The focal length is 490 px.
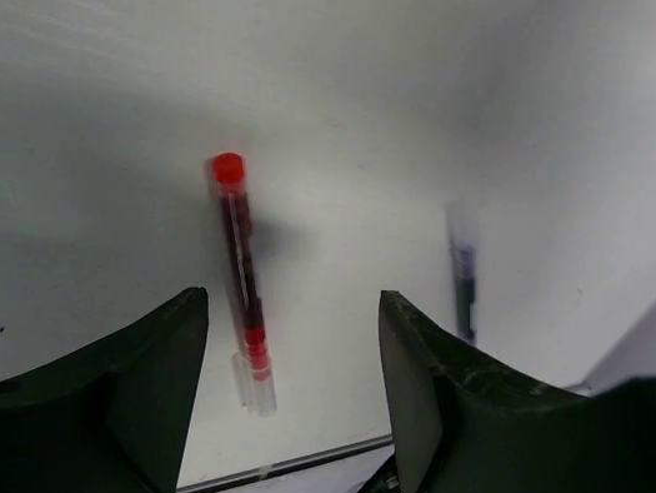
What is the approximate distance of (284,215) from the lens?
0.17 meters

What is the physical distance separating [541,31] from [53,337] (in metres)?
0.20

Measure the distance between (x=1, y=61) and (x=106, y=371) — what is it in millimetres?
72

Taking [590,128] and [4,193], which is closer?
[4,193]

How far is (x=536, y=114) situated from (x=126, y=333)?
0.635ft

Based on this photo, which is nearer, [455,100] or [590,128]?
[455,100]

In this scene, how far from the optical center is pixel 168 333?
0.11 meters

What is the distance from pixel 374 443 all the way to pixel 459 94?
271mm

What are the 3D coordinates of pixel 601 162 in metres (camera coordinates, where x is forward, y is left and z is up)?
(0.279, -0.153, 0.047)

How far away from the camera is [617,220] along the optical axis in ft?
1.14

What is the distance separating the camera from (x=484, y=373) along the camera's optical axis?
3.29 inches

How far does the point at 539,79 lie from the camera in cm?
20.5

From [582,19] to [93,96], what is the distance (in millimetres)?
185

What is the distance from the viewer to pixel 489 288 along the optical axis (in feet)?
0.99

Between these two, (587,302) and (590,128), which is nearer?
(590,128)

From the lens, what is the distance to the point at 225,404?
0.23m

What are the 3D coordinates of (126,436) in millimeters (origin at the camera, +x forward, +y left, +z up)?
(85, 36, -33)

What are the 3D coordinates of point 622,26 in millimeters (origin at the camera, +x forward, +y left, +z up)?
(213, -126, 94)

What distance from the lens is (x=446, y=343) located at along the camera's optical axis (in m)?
0.10

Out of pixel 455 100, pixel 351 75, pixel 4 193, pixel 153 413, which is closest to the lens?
pixel 153 413

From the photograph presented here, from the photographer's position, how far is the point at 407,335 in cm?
10.4

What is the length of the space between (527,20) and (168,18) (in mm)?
132

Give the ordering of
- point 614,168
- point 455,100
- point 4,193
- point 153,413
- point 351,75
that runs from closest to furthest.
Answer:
point 153,413 < point 4,193 < point 351,75 < point 455,100 < point 614,168
